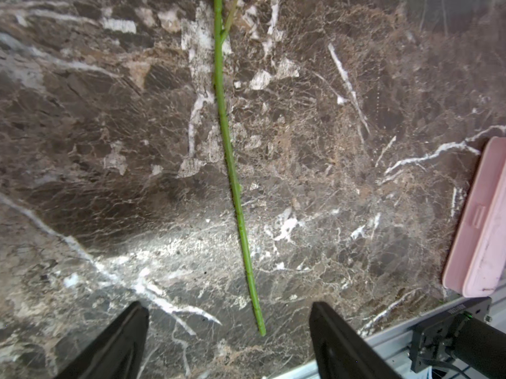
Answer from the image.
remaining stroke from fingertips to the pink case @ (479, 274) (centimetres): 14.1
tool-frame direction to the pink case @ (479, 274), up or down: down
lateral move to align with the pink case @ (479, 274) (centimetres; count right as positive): 32.9
